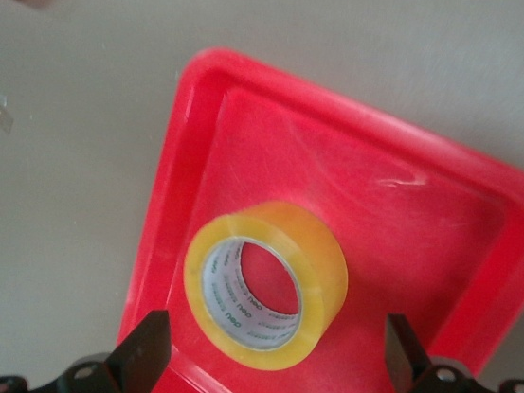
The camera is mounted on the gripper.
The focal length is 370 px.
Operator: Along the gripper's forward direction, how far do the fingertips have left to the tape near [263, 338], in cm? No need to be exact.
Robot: 10 cm
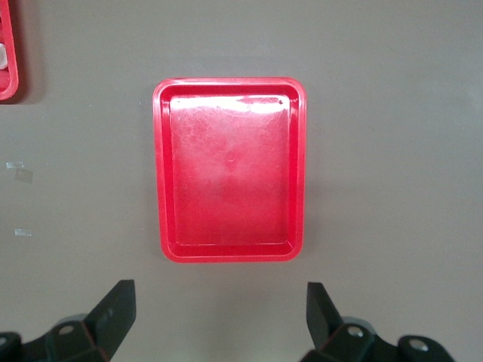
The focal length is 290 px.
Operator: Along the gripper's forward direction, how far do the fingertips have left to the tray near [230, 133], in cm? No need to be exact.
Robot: 39 cm
